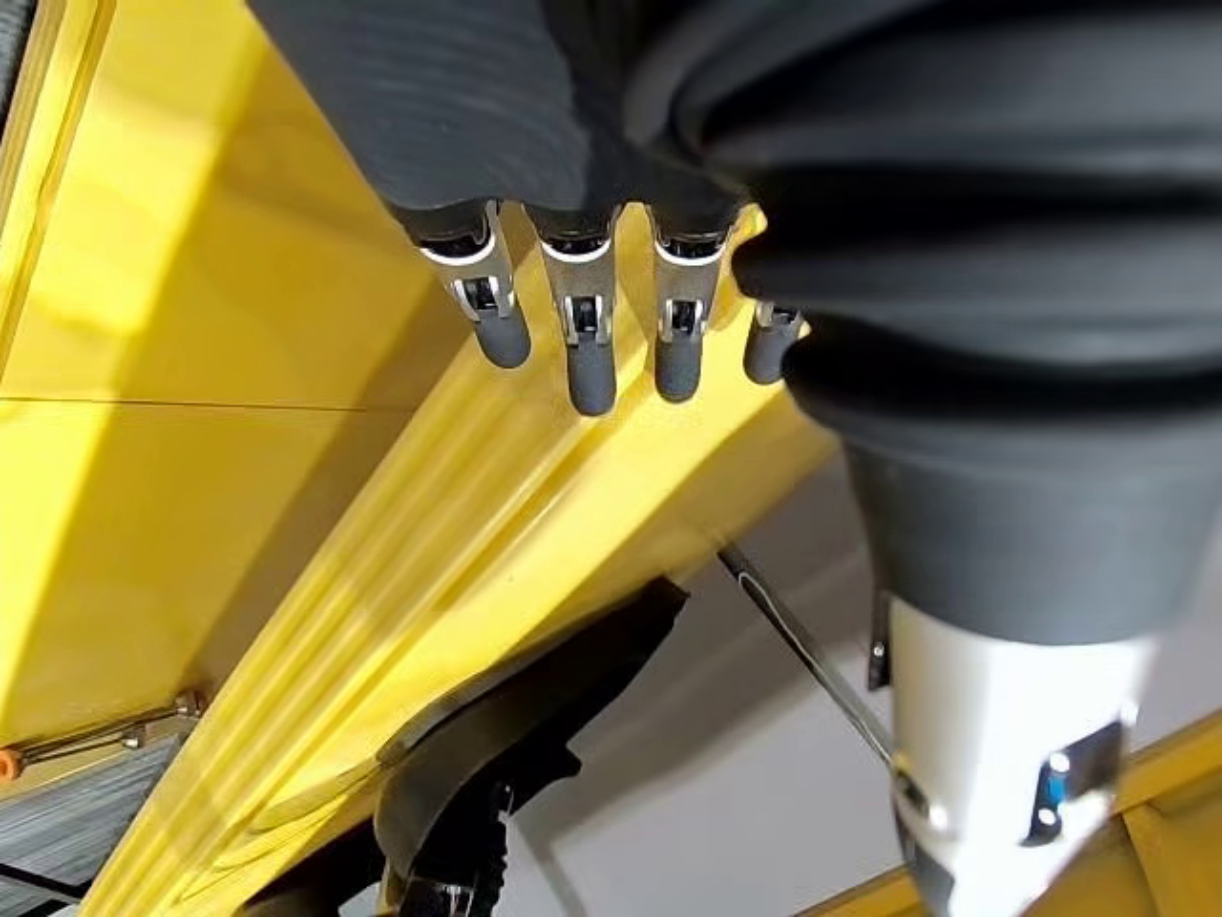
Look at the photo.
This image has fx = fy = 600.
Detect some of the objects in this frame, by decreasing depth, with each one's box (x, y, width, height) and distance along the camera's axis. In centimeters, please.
black plastic part: [743, 317, 59, 69]; 14.6 cm
black plastic part: [655, 331, 48, 72]; 14.4 cm
black plastic part: [565, 336, 52, 80]; 14.3 cm
black plastic part: [474, 308, 57, 61]; 14.0 cm

